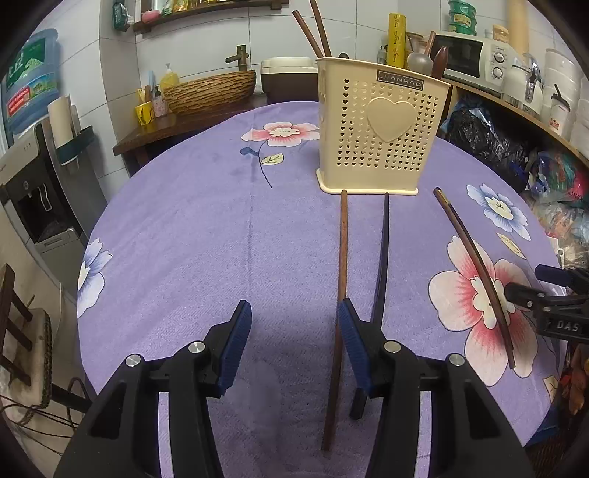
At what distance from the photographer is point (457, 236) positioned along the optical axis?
207 mm

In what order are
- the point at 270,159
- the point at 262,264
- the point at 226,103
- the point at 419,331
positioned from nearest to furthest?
the point at 419,331
the point at 262,264
the point at 270,159
the point at 226,103

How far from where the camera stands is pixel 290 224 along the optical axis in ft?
0.717

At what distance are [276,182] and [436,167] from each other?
0.933ft

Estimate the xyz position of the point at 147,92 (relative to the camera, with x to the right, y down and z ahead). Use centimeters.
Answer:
(-72.5, -75.8, 73.1)

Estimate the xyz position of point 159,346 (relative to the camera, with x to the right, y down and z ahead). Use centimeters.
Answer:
(-9.8, 7.2, 13.0)

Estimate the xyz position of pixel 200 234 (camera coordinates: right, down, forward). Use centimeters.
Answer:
(-9.4, -1.3, 21.0)

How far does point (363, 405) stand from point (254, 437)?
0.067m

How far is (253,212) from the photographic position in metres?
0.232

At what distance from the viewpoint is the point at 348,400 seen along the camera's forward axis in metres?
0.110

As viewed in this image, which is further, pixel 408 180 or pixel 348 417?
pixel 408 180

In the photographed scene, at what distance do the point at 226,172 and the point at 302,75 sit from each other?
0.554 metres

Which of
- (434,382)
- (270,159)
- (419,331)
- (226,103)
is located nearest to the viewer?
(434,382)

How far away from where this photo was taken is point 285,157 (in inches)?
12.85

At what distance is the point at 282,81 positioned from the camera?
0.598 meters

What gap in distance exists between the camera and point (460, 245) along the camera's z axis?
0.650 ft

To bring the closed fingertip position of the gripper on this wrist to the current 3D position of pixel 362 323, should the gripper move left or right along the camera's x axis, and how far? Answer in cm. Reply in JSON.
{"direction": "right", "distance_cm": 3.0}

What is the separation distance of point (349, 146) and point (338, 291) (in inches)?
5.90

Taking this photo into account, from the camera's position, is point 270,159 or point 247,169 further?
point 270,159

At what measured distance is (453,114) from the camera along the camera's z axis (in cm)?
58.1

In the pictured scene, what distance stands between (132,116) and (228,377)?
1142mm

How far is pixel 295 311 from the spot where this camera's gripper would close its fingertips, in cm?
2.7

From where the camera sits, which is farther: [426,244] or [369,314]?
[426,244]

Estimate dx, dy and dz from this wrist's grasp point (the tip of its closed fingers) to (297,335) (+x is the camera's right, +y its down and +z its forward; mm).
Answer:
(2, 24, 12)

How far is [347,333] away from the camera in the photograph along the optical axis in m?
0.099

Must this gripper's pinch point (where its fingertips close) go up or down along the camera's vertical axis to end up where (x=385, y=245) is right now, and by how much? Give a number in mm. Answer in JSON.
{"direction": "up", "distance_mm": 36}

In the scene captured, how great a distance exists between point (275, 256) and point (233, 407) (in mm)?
123
